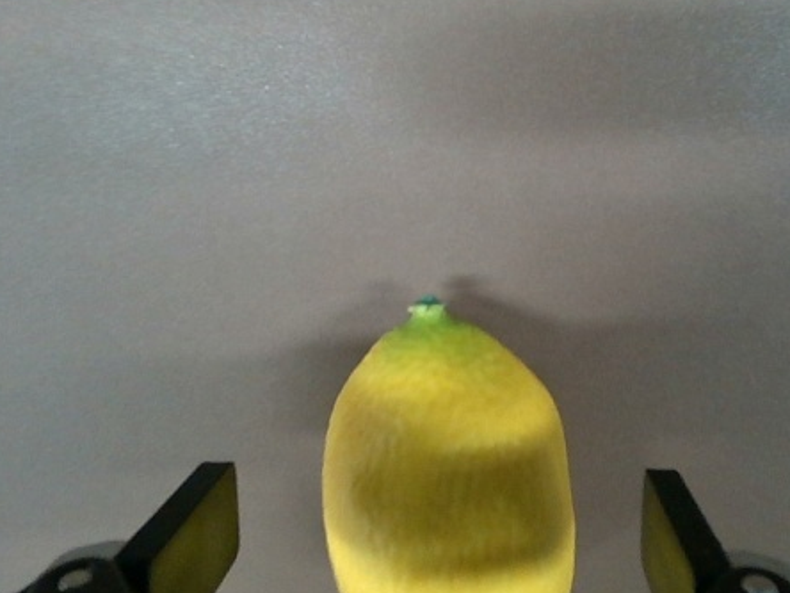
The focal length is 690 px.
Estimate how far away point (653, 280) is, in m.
0.19
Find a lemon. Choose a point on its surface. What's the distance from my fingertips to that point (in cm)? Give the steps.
Where the fingertips would meet: pixel (440, 501), depth ≈ 16.4 cm
Lemon: pixel (449, 504), depth ≈ 14.5 cm
Forward = object depth − fingertip depth = 14.5 − 16.4 = -1.9 cm
Right of the fingertips ≈ 0.3 cm
Down from the fingertips ≈ -0.7 cm
Straight-line distance = √(forward² + right² + down²) = √((-1.9)² + 0.3² + (-0.7)²) = 2.0 cm
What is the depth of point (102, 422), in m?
0.20
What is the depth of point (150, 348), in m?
0.20
